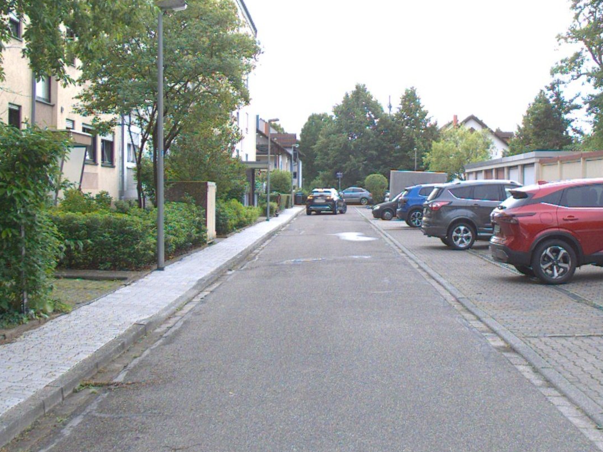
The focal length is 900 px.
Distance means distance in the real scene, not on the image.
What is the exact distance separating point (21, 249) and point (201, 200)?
13423 mm

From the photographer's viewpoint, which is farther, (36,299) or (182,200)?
(182,200)

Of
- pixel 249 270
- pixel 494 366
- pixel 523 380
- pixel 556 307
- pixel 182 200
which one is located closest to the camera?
pixel 523 380

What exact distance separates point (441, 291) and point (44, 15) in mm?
6973

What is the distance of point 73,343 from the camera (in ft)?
28.0

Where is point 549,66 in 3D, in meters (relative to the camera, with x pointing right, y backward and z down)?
(17.17, -61.36, -10.54)

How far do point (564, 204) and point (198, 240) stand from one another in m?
9.77

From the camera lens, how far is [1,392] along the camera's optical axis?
6607 millimetres

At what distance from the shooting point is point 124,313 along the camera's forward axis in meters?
10.7

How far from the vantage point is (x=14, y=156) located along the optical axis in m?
9.24

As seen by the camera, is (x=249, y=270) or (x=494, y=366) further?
(x=249, y=270)

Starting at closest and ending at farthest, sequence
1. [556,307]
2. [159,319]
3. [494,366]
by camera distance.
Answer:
[494,366]
[159,319]
[556,307]

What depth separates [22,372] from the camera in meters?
7.20

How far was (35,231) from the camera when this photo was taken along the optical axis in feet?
31.0

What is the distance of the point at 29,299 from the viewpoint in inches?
375

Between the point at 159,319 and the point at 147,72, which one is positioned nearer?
the point at 159,319

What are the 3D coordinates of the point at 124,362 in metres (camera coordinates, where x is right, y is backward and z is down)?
(-1.60, -8.33, 1.18)

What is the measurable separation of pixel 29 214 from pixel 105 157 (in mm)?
23844

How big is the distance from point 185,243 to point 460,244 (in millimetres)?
7257

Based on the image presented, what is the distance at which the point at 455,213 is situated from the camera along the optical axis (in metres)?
22.9

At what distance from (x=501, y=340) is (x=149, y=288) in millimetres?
5936

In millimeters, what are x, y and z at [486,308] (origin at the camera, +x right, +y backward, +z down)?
(2372, -11523, 1005)

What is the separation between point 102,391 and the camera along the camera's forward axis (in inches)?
283
